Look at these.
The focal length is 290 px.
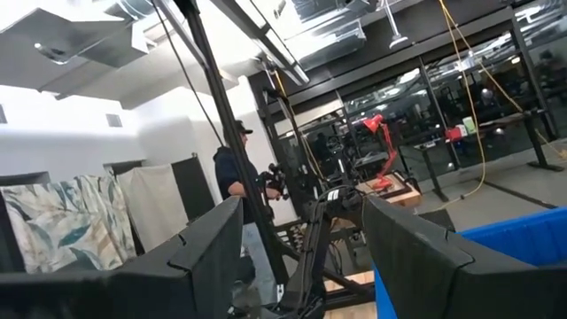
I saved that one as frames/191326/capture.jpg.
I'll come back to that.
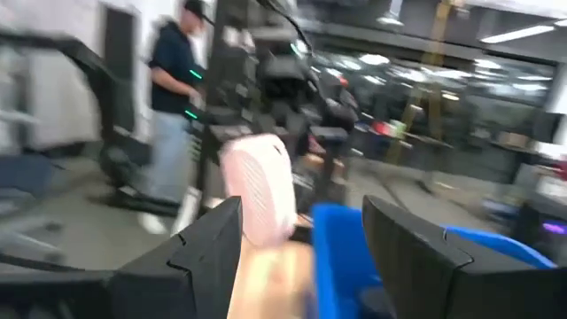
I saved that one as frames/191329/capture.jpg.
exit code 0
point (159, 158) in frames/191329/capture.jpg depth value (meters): 2.57
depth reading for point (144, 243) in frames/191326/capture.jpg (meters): 3.34
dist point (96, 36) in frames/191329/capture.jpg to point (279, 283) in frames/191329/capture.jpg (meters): 3.61
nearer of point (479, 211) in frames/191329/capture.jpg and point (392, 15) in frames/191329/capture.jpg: point (479, 211) in frames/191329/capture.jpg
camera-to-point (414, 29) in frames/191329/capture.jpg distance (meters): 4.87
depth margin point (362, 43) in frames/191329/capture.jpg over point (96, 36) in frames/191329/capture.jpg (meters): 1.87
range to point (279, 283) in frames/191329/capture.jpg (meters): 0.66
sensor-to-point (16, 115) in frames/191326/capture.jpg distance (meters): 3.19
